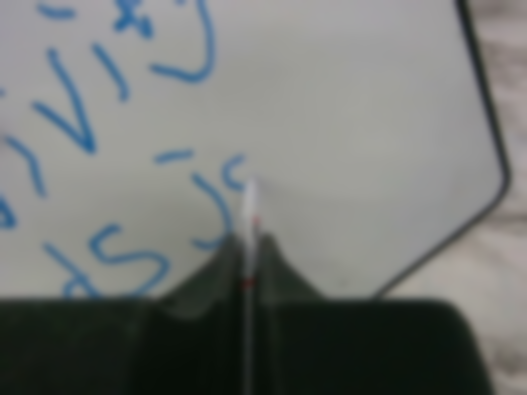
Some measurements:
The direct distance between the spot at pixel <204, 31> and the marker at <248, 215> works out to 0.089m.
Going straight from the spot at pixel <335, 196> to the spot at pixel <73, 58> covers 0.161m.
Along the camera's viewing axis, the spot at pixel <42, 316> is 0.035m out.
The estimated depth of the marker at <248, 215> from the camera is 0.154m.
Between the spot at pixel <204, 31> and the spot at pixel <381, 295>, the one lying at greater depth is the spot at pixel <381, 295>.
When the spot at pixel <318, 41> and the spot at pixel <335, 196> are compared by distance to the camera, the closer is the spot at pixel <318, 41>.
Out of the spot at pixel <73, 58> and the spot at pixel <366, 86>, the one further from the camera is the spot at pixel <366, 86>.
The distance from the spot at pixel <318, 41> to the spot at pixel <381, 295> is 0.208m.
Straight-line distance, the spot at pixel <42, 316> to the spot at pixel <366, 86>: 0.188m.
